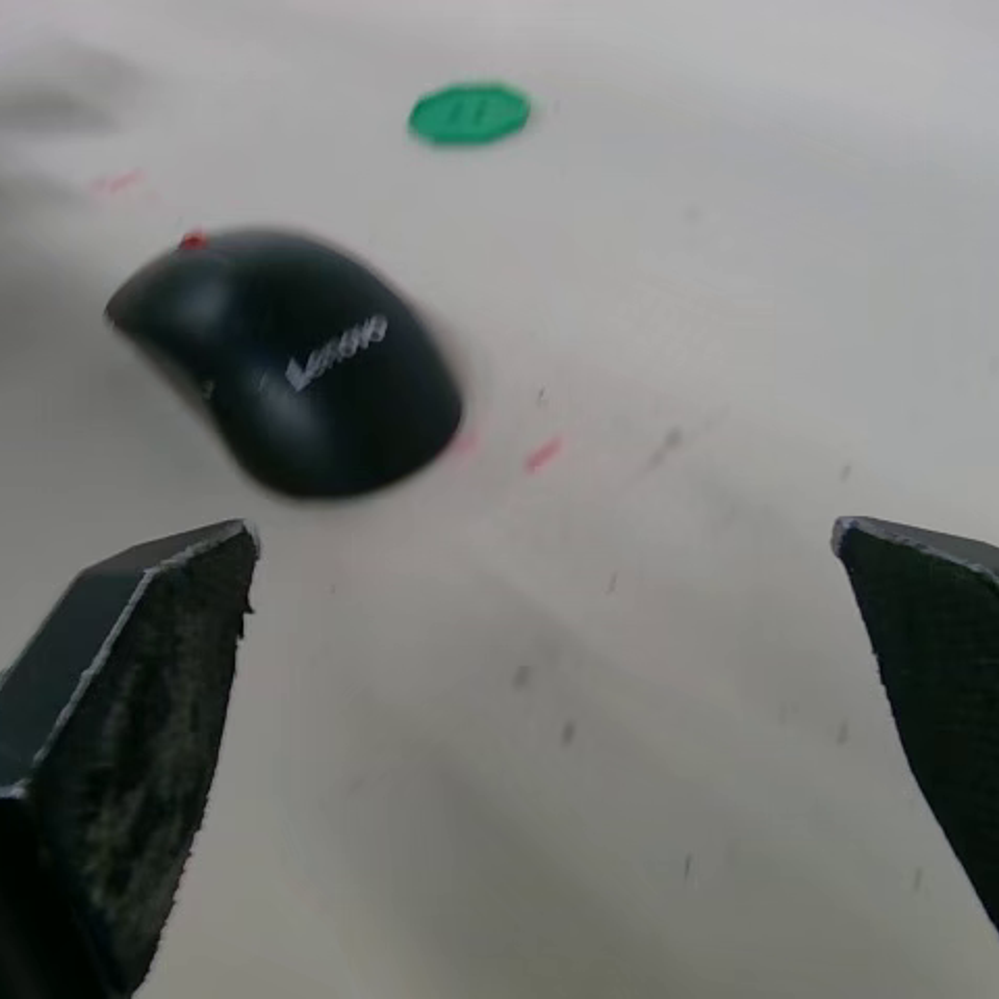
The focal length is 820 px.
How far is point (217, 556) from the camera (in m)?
0.087
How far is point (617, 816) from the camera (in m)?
0.130
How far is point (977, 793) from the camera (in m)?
0.073
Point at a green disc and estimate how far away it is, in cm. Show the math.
Location: (471, 113)
Edge pixels: (413, 113), (529, 113)
Span in pixels = 529 - 413 = 116 px
True span ≈ 4.6 cm
Distance = focal length × true span / span in pixels = 820 × 4.6 / 116 = 32.5 cm
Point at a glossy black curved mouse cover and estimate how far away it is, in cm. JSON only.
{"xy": [317, 373], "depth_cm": 18.8}
